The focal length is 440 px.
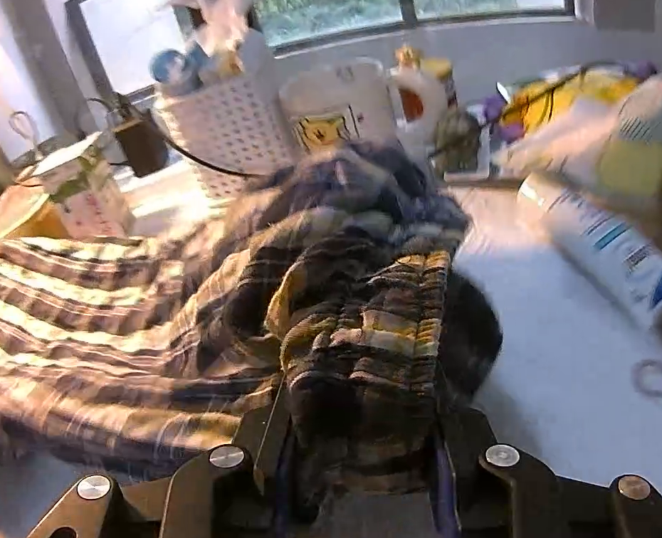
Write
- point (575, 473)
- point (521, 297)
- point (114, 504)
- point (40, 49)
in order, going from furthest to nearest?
point (40, 49), point (521, 297), point (575, 473), point (114, 504)

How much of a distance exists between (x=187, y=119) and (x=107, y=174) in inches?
4.91

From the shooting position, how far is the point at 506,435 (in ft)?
0.595

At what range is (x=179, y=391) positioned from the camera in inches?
5.92

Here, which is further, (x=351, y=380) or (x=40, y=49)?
(x=40, y=49)

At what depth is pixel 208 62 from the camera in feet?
1.100

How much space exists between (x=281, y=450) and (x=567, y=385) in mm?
166

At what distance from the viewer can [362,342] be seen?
0.320 ft

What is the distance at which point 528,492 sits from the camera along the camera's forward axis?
0.064 metres

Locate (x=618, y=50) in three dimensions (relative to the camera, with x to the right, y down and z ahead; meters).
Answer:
(1.262, -0.978, 1.456)

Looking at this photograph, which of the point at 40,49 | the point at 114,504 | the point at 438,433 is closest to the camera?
the point at 114,504

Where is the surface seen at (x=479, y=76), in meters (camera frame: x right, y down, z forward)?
(0.637, -0.841, 1.698)

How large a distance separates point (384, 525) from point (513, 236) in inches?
7.75

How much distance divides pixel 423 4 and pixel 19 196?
5.964ft

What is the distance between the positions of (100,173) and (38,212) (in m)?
0.087

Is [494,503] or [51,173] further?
[51,173]

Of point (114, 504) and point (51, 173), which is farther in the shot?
point (51, 173)

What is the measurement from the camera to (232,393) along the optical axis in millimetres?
144

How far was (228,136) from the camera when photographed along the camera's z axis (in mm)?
358

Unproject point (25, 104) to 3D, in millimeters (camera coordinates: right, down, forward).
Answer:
(-1493, -779, 1630)

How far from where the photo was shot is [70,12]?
5.216ft

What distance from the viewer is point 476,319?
12.5cm

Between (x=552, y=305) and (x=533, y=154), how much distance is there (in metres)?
0.089
